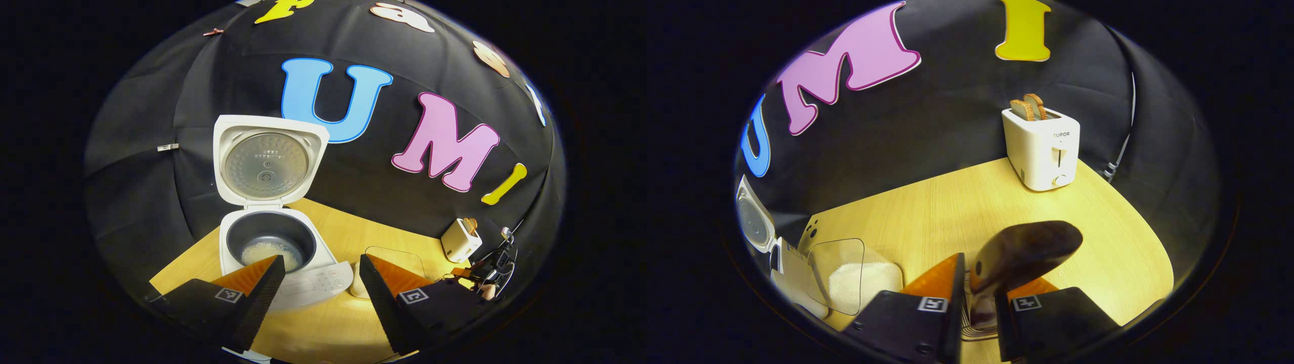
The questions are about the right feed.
Query: The white toaster at 1043,149 and point 919,167: which of them is farther from the lens? Use a full sentence.
Result: Measured from the camera, the farther of the white toaster at 1043,149 and point 919,167 is point 919,167.
Query: Distance of point 919,213 from the lens? Use a full sentence.
Result: Relative to the camera, point 919,213 sits at a depth of 37.6cm.
Query: From the camera, how far is point 921,170? Tell me briefly.
Result: Measured from the camera, point 921,170 is 44.9cm away.
Query: What depth would a depth sensor at the camera report for point 889,78? Tell me briefly.
Result: The camera is separated from point 889,78 by 21.6cm.
Query: Tell me how far it is between point 919,167 and the white toaster at 1043,149. Use a full sentence.
Result: The white toaster at 1043,149 lies at a distance from point 919,167 of about 32.7cm.
Query: Point 1024,96: how much farther than point 874,284? Use a full sentence.
Result: Along the optical axis, point 1024,96 is offset behind point 874,284 by 12.1cm.
